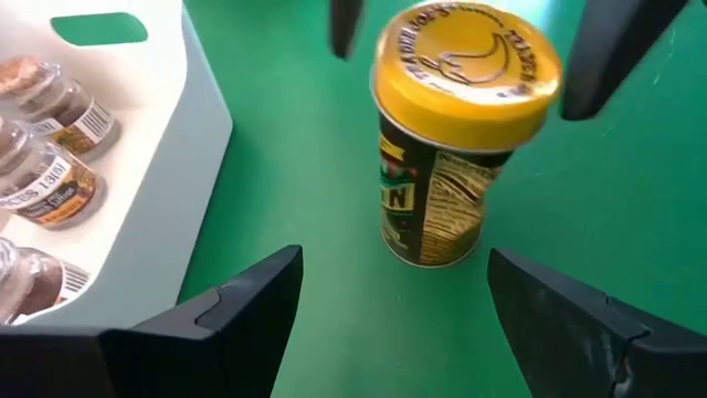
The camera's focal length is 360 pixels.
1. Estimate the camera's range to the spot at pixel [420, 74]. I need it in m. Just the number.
0.086
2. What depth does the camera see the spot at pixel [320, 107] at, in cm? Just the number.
23.2
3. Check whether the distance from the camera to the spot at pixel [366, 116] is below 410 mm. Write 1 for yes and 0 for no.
1
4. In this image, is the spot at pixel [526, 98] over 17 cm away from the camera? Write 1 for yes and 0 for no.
0
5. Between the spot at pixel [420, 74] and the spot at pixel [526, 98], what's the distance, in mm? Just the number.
26
